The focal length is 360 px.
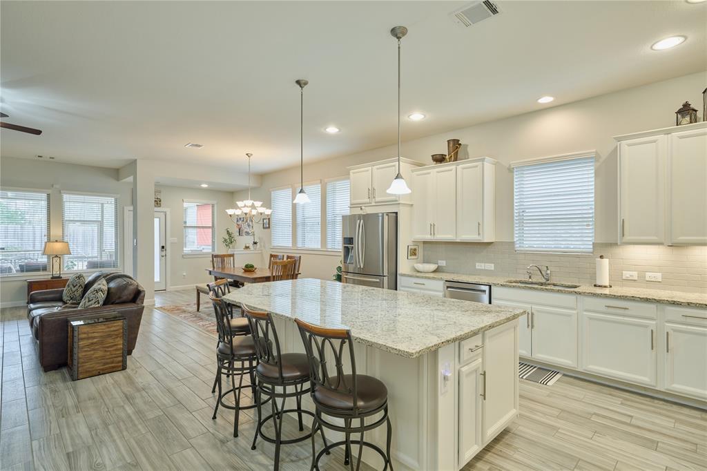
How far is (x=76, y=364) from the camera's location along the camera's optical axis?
11.5 ft

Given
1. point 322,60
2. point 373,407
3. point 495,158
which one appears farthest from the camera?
point 495,158

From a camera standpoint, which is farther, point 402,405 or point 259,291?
point 259,291

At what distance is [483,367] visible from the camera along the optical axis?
2188 mm

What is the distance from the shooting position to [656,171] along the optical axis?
3.22m

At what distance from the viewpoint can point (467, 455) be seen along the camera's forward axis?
6.77 ft

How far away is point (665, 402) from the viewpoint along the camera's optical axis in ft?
9.94

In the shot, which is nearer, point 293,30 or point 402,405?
point 402,405

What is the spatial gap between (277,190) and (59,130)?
4011 millimetres

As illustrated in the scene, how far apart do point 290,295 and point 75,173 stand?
23.3 ft

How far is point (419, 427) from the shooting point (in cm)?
191

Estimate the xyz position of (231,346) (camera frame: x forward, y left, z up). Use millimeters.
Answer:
(2590, 880, -801)

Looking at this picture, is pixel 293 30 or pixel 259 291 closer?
pixel 293 30

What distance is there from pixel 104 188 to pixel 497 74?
8.21m

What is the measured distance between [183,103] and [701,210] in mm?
5109

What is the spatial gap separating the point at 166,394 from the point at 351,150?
451cm

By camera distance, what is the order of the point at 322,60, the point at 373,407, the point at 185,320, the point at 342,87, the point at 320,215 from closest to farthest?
the point at 373,407, the point at 322,60, the point at 342,87, the point at 185,320, the point at 320,215

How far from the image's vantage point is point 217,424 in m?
2.70

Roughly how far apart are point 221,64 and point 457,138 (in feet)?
10.4

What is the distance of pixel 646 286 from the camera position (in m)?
3.51

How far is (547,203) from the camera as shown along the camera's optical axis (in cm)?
416

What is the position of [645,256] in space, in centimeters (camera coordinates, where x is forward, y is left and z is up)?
(354, -288, -21)

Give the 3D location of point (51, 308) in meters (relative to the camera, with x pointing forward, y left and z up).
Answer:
(4.55, 3.84, -0.93)
